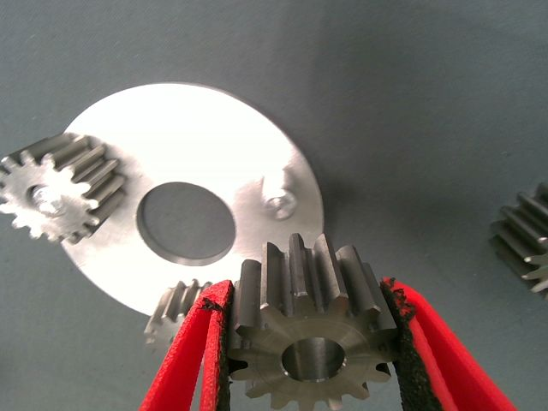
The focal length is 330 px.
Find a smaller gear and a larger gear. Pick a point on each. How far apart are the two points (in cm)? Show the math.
Smaller gear: pixel (60, 184), depth ~ 12.7 cm
Larger gear: pixel (314, 330), depth ~ 7.6 cm
Gap across the image ~ 10.0 cm
Depth gap = 12.7 - 7.6 = 5.1 cm
Distance = sqrt(gap across the image**2 + depth gap**2) = sqrt(10.0**2 + 5.1**2) = 11.2 cm
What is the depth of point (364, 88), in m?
0.143
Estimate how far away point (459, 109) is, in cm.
14.7
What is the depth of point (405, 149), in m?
0.156
